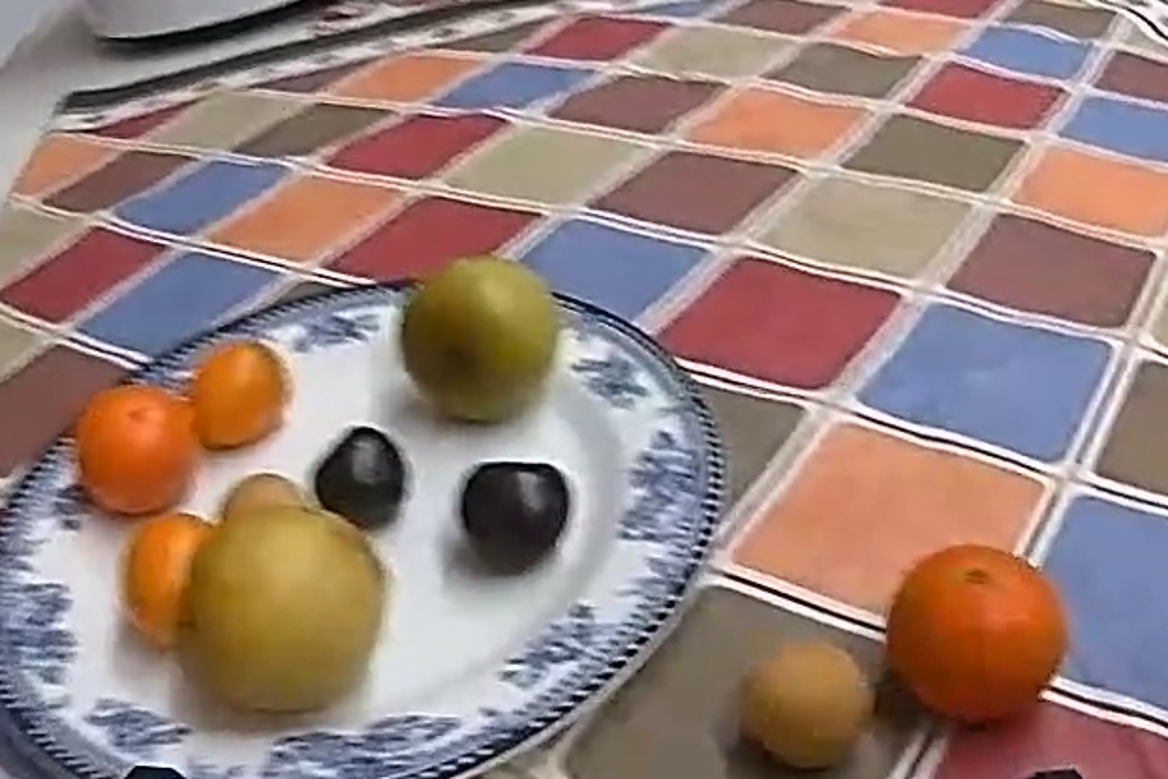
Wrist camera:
1. Which one is physically more compact, the orange at (975, 627) or the small round yellow-brown fruit at (808, 695)?
The small round yellow-brown fruit
2. The plate at (485, 661) is fixed in place; which horizontal direction should the orange at (975, 627) be shifted to reach it?
Left
3. State whether the plate at (485, 661) lies to the right or left of the small round yellow-brown fruit at (808, 695) as seen in the image.
Left
